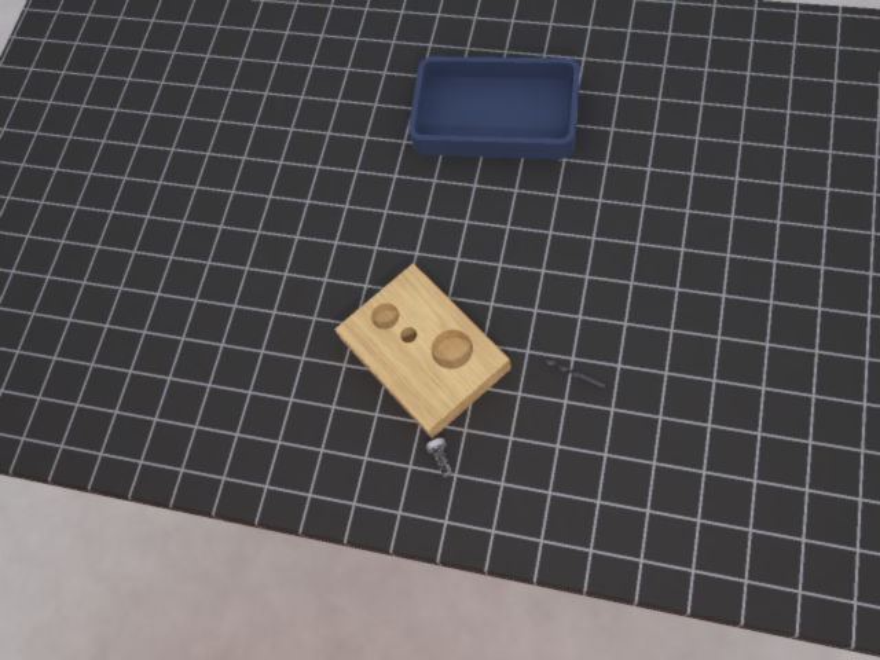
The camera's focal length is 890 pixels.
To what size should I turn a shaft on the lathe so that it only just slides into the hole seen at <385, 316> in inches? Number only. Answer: 1.1
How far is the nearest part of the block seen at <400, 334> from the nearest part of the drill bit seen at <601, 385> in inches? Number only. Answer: 1.3
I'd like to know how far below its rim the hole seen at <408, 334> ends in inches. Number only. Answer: 0.9
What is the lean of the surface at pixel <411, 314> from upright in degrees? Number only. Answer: 90
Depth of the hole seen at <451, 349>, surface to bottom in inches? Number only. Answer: 0.9
